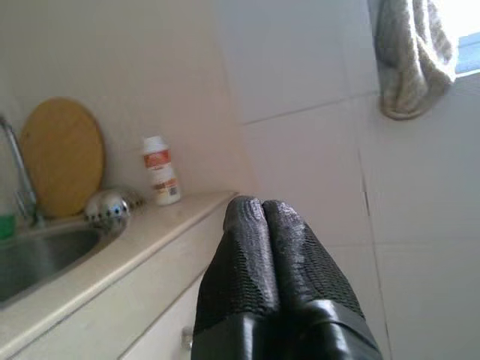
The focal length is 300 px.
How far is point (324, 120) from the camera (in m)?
0.48
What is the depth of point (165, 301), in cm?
36.4
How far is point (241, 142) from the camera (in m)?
0.56
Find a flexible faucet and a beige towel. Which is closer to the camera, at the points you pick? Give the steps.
Flexible faucet: at (25, 196), depth ≈ 70.8 cm
Beige towel: at (417, 52), depth ≈ 38.8 cm
Comparison: 38.8 < 70.8
Closer to the camera: beige towel
